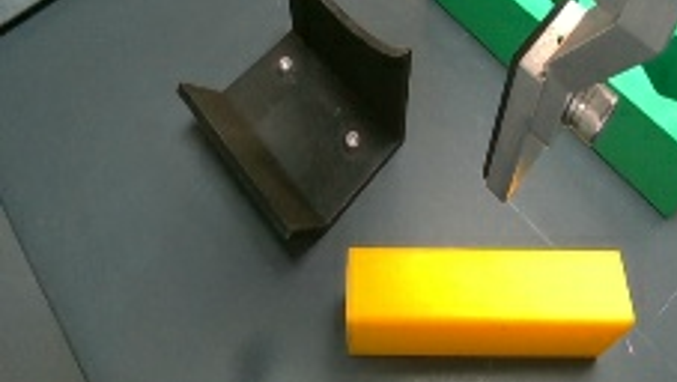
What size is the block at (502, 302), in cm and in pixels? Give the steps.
Physical span ~ 14.8 cm
Opposite edges: (347, 302), (630, 302)
Apparent span = 630 - 347 = 283 px
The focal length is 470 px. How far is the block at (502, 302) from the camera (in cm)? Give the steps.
Depth = focal length * physical span / apparent span = 470 * 14.8 / 283 = 24.6 cm
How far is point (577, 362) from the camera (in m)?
0.277
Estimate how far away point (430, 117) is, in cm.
35.4
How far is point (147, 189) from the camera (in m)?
0.325
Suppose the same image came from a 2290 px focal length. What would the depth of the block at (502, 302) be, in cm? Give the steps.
Depth = focal length * physical span / apparent span = 2290 * 14.8 / 283 = 119.8 cm
